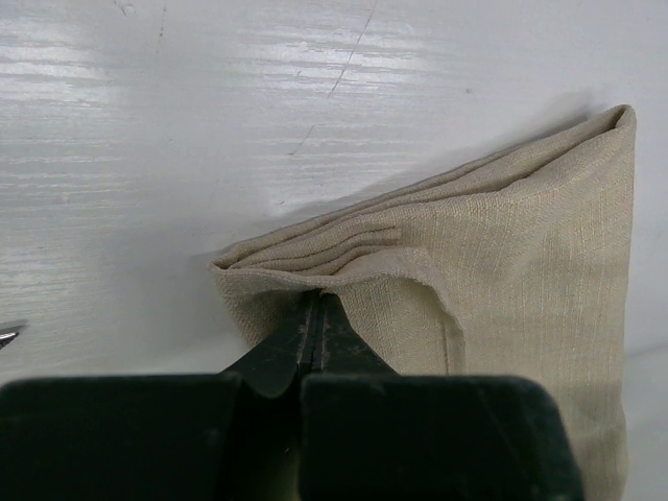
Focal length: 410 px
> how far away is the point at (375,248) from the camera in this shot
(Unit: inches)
5.8 in.
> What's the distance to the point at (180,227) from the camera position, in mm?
129 mm.
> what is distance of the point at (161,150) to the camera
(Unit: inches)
4.7 in.
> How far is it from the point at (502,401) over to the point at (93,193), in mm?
123 mm.
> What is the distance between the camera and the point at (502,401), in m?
0.032 m.
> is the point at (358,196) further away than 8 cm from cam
Yes.
